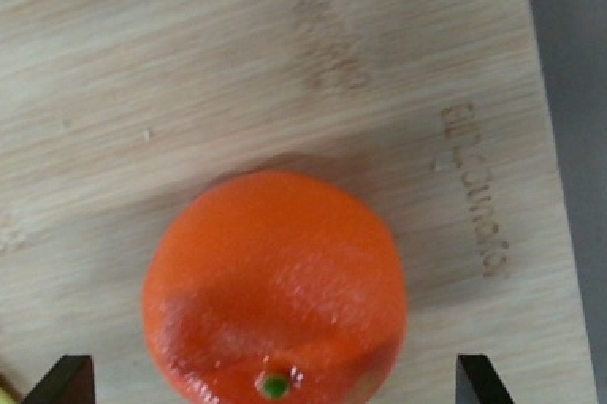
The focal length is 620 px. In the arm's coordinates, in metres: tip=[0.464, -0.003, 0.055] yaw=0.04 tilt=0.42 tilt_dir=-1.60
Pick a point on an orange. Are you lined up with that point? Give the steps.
Orange: at (274, 300)
Where the gripper would land: (277, 368)
Gap right in the image: about 0.001 m
Gap up in the image: about 0.025 m
Image right, in the arm's axes = (cos(yaw), sin(yaw)) = (cos(0.04), sin(0.04)) = (0.999, 0.040)
Image up, in the arm's axes = (-sin(yaw), cos(yaw)) = (-0.040, 0.999)
Move = gap right * image right + gap up * image up = 0.001 * (0.999, 0.040) + 0.025 * (-0.040, 0.999) = (0.000, 0.025) m
New position = tip + move = (0.464, -0.003) + (0.000, 0.025) = (0.464, 0.022) m
Length of the move = sqrt(0.000^2 + 0.025^2) = 0.025 m
Lined up (within 0.02 m)? 0.025 >= 0.02, so no
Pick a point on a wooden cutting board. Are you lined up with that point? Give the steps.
Wooden cutting board: at (198, 35)
Where the gripper would land: (277, 368)
Gap right in the image: about -0.022 m
Gap up in the image: about 0.076 m
Image right, in the arm's axes = (cos(yaw), sin(yaw)) = (cos(0.04), sin(0.04)) = (0.999, 0.040)
Image up, in the arm's axes = (-sin(yaw), cos(yaw)) = (-0.040, 0.999)
Move = gap right * image right + gap up * image up = -0.022 * (0.999, 0.040) + 0.076 * (-0.040, 0.999) = (-0.025, 0.075) m
New position = tip + move = (0.464, -0.003) + (-0.025, 0.075) = (0.439, 0.072) m
Length of the move = sqrt((-0.025)^2 + 0.075^2) = 0.079 m
Lined up (within 0.02 m)? 0.079 >= 0.02, so no
